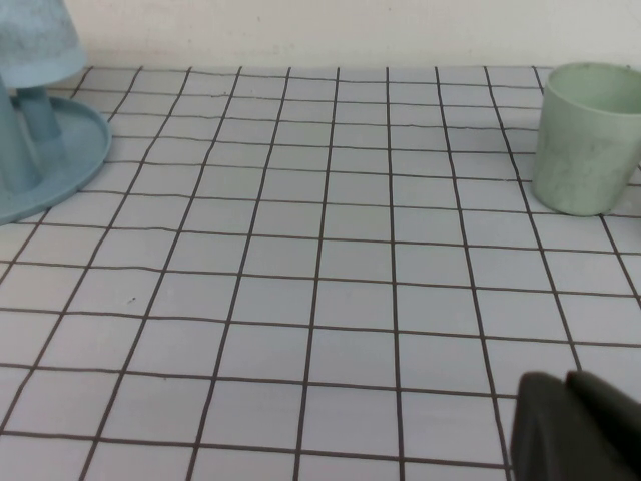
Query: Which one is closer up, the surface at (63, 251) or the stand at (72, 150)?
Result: surface at (63, 251)
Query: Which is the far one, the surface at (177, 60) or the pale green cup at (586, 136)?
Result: surface at (177, 60)
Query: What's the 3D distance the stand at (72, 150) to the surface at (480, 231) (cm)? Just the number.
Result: 28.0
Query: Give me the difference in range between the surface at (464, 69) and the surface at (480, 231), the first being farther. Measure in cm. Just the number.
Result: 16.5
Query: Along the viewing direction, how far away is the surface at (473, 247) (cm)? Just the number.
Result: 36.7
